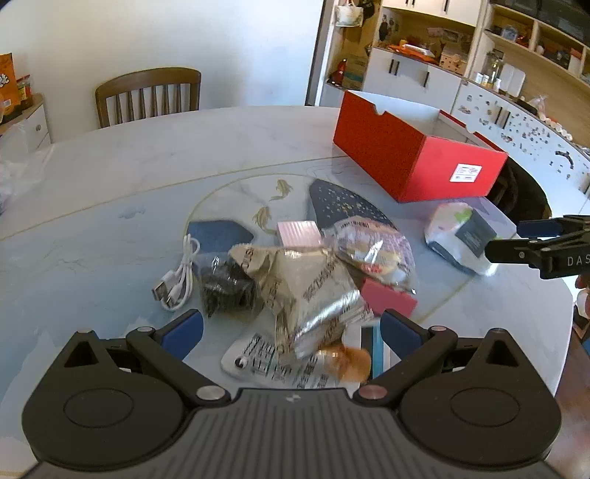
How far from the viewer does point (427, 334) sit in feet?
0.302

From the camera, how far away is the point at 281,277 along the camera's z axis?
7.60 inches

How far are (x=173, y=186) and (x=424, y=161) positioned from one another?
1.092ft

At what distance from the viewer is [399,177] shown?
361 mm

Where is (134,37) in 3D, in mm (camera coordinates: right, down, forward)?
(-627, -831, 724)

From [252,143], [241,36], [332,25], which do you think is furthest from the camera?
[332,25]

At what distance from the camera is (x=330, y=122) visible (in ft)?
1.939

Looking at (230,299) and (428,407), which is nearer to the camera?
(428,407)

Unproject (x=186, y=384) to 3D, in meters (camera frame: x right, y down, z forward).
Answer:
(-0.027, 0.036, 0.061)

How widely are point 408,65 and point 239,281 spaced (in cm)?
250.0

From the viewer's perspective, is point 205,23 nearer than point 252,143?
No

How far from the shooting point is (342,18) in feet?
7.210

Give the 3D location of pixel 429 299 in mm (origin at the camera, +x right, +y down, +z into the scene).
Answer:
(140, 55, 253)

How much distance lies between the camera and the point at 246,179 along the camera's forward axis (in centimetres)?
36.0

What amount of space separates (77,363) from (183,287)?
0.511ft

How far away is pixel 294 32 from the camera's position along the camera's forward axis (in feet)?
3.436

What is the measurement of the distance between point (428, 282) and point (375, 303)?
0.088 m

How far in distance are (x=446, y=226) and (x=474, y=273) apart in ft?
0.235

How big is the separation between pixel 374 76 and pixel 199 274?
2.702 m

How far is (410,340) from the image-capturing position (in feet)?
0.331

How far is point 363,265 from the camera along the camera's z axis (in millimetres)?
237

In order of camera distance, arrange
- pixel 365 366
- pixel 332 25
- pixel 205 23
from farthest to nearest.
pixel 332 25, pixel 205 23, pixel 365 366

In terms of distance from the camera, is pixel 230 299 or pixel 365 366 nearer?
pixel 365 366
